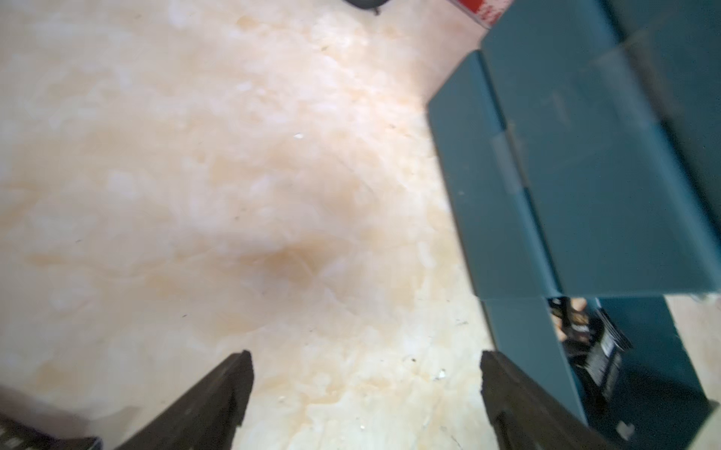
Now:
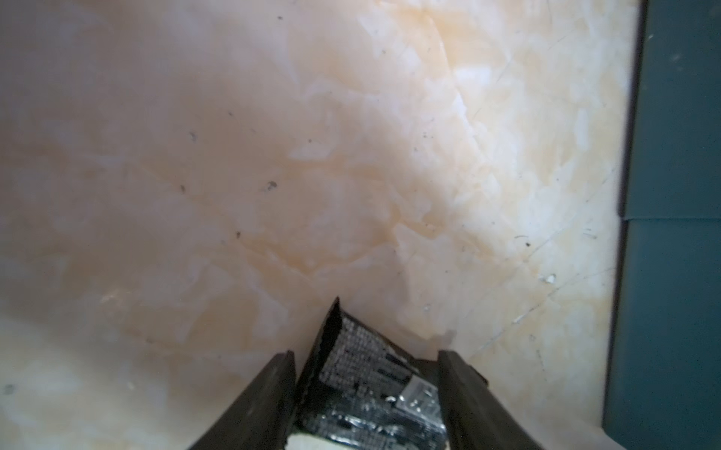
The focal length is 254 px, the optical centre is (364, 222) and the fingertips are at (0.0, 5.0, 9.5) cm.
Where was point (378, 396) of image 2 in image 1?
out of view
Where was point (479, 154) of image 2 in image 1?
[354, 318]
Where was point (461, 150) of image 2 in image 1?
[340, 324]
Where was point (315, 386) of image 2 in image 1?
out of view
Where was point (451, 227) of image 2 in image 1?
[350, 382]
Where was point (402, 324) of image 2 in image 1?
out of view
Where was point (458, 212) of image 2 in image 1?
[352, 369]
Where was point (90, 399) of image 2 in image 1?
out of view
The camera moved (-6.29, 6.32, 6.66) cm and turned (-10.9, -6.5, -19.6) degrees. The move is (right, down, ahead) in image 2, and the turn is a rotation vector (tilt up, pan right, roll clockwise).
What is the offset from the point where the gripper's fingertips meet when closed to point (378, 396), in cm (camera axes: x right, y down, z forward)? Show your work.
In image 1: out of view, so can't triangulate
Depth ≈ 10.0 cm
Right of the camera ≈ 0.6 cm
Down from the camera ≈ 6.4 cm
From the fingertips = (right, down, depth) - fingertips = (0.6, 6.4, 10.0) - (0.0, 5.0, 9.5) = (0.6, 1.4, 0.5) cm
Between the fingers? maybe
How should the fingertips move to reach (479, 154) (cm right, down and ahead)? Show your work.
In image 1: (354, 318)
Lens distortion: small
Without the rotation = (354, 318) rotated by (10.9, 6.5, 19.6) degrees = (360, 263)
Disparity in x = 360 - 479 = -119 px
Pixels from centre = 360 - 364 = -4 px
Depth = (focal length × move right - pixels from centre × move ahead) / disparity = (254 × (-6.29) - (-4) × 6.66) / (-119) = (-1597.66 - (-26.64)) / (-119) = -1571.02 / (-119) = 13.2 cm
Right of the camera ≈ 6.0 cm
Down from the camera ≈ -3.3 cm
From the fingertips = (right, down, depth) - fingertips = (6.0, -3.3, 13.2) - (0.0, 5.0, 9.5) = (6.0, -8.3, 3.7) cm
Between the fingers? no
